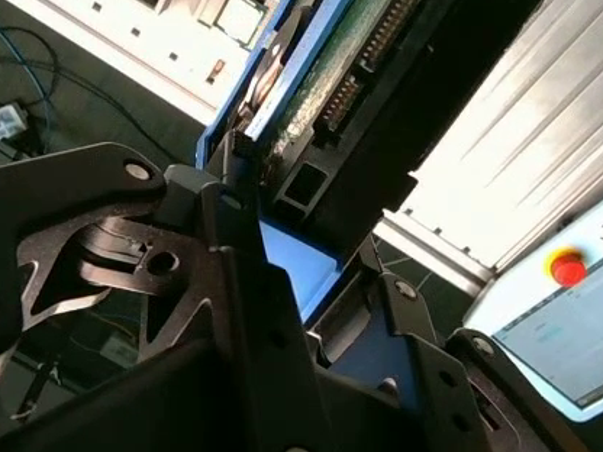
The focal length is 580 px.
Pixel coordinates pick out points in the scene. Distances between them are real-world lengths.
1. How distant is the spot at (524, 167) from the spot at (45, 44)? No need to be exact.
The 3D distance between the spot at (45, 44) and the spot at (524, 167) comes to 115 cm.
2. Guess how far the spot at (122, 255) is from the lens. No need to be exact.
The depth of the spot at (122, 255) is 11 cm.
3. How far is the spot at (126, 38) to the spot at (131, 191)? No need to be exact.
A straight line from the spot at (126, 38) to the spot at (131, 191) would be 45 cm long.
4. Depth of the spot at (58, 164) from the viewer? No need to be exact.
Relative to the camera, the spot at (58, 164) sits at a depth of 10 cm.
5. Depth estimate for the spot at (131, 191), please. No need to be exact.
The estimated depth of the spot at (131, 191) from the camera is 10 cm.
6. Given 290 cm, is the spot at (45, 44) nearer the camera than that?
yes
